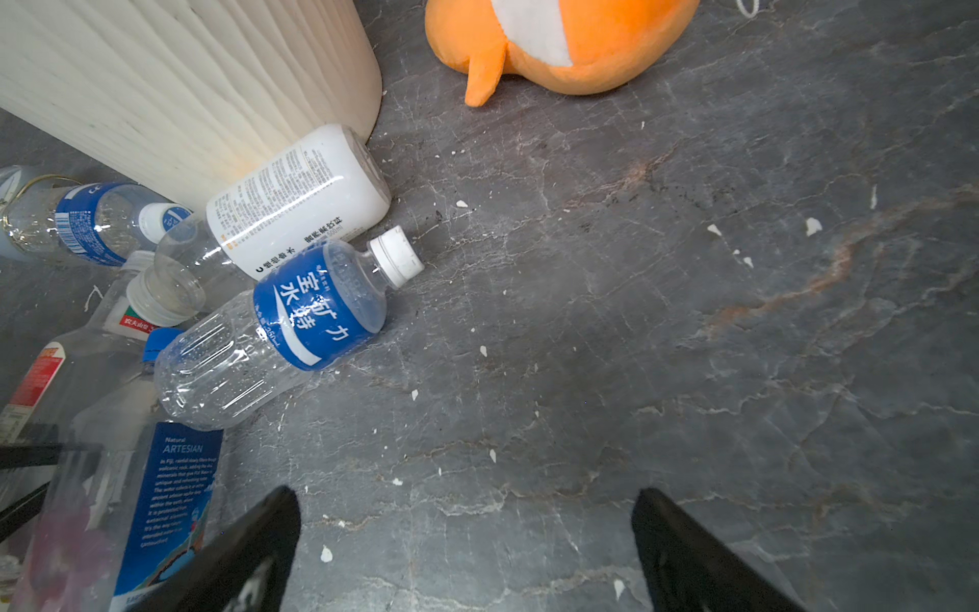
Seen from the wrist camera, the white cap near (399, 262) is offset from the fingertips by 4 centimetres to the left.
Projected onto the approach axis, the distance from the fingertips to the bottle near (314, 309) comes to 10 centimetres.
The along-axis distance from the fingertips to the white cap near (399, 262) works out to 13 centimetres.
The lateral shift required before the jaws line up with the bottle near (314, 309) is 8 centimetres to the left.
